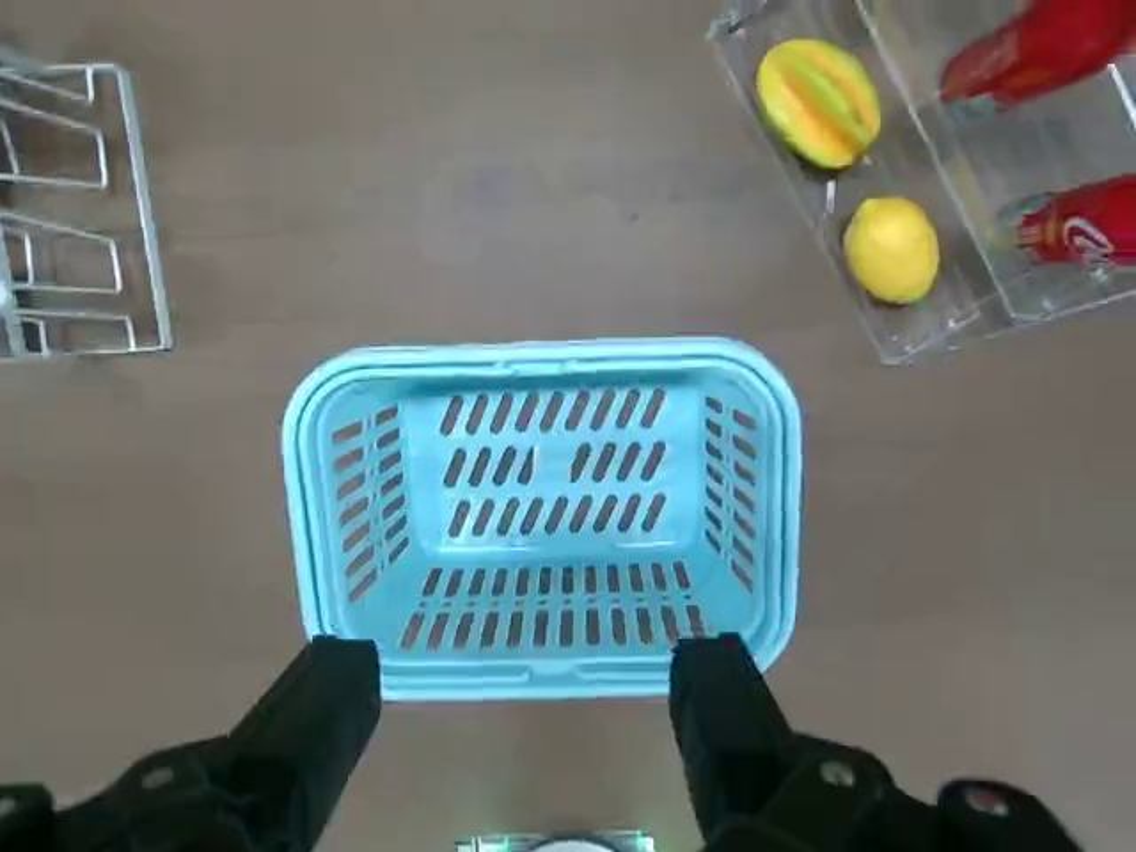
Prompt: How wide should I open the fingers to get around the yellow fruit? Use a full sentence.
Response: To grasp the yellow fruit, the gripper must open about 7.1 centimeters.

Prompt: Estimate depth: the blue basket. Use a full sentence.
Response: The blue basket is at a depth of 61.6 centimeters.

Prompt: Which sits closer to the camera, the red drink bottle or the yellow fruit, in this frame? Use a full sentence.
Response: Of the red drink bottle and the yellow fruit, the camera is closer to the red drink bottle.

